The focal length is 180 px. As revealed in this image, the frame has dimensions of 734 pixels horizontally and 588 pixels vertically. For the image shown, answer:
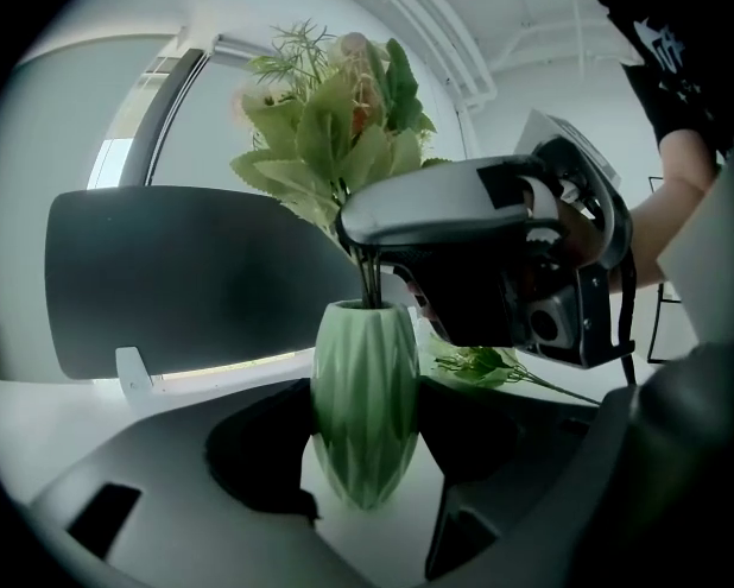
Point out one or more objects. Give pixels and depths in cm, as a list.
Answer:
- vase (365, 383): 6.2 cm

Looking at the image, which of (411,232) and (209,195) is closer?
(411,232)

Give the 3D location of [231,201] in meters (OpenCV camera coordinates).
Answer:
(-0.170, -0.117, 0.177)

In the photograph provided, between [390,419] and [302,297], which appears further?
[302,297]

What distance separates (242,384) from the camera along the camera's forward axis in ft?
0.625

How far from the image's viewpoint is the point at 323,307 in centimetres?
28.9

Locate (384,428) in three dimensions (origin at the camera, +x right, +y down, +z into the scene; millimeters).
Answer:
(7, 54, 62)

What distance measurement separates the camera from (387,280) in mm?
391

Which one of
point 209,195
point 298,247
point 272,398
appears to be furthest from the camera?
point 298,247

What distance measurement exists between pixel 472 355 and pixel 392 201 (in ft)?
0.696

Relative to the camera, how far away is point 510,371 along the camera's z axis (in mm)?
173

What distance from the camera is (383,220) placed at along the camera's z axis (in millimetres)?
64

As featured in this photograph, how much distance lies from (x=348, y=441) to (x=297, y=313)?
22.3 cm

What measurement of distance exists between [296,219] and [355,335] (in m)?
0.239

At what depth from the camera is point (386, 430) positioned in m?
0.063

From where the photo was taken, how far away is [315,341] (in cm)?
28.5

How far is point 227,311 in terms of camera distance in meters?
0.192

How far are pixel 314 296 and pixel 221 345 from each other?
0.150 meters
